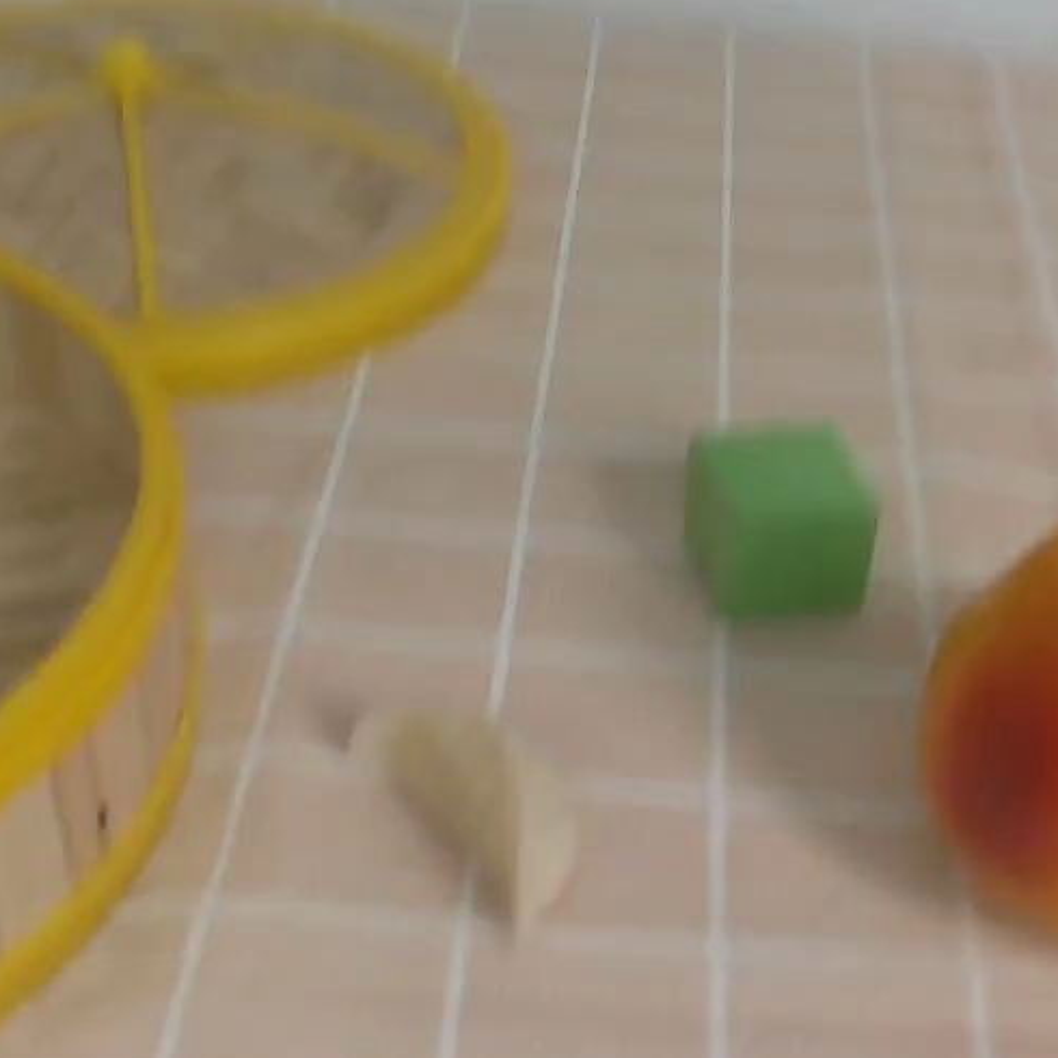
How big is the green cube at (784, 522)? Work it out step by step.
True span ~ 4.5 cm
Opposite edges: (685, 522), (877, 522)
Span in the image = 877 - 685 = 192 px
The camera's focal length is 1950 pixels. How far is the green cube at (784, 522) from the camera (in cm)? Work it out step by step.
Depth = focal length * true span / span in the image = 1950 * 4.5 / 192 = 45.7 cm
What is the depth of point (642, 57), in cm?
68.2
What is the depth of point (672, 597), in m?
0.444
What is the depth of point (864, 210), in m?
0.601
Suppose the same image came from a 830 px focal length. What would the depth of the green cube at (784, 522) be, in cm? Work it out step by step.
Depth = focal length * true span / span in the image = 830 * 4.5 / 192 = 19.5 cm
